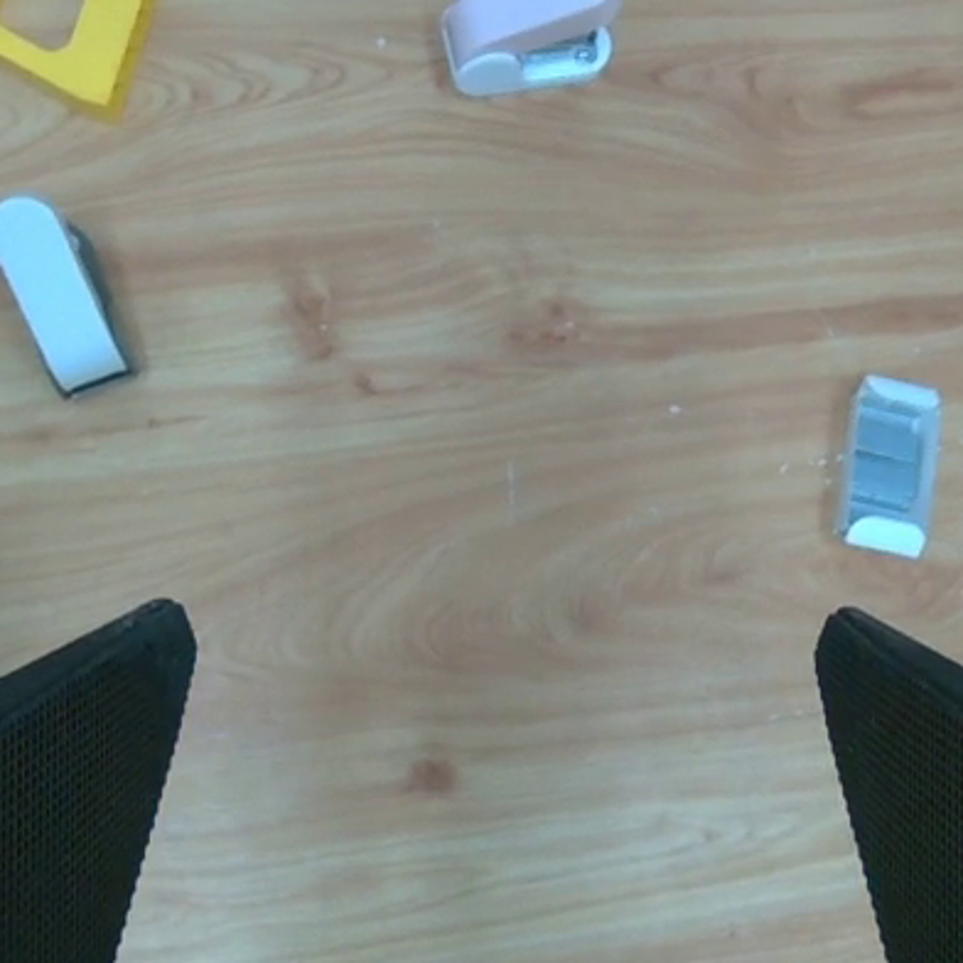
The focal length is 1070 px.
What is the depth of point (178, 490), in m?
0.37
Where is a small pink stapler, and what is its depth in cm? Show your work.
Location: (526, 28)
Edge pixels: (448, 44), (616, 11)
Span in pixels = sqrt((616 - 448)^2 + (44 - 11)^2) = 171 px
Real span ≈ 6.3 cm
Distance = focal length * real span / span in pixels = 1070 * 6.3 / 171 = 39.4 cm
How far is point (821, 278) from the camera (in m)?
0.42
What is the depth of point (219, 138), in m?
0.40
